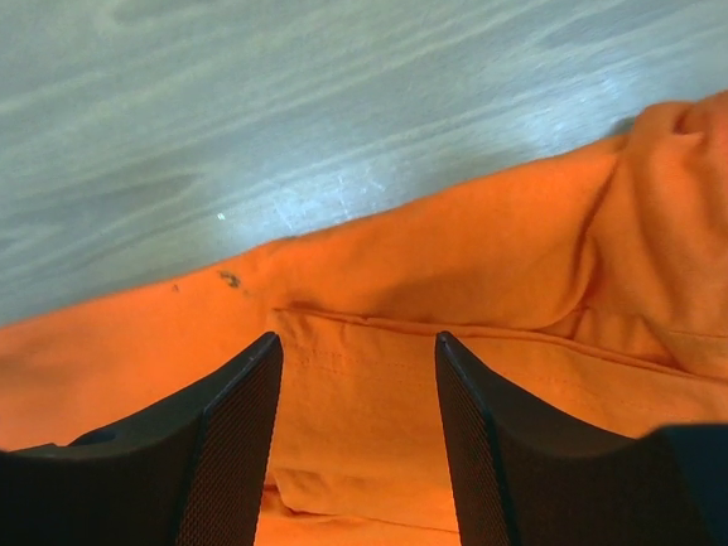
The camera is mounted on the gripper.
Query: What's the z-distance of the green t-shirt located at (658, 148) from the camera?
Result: I can't spot any green t-shirt.
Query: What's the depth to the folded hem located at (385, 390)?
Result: 18.7cm.
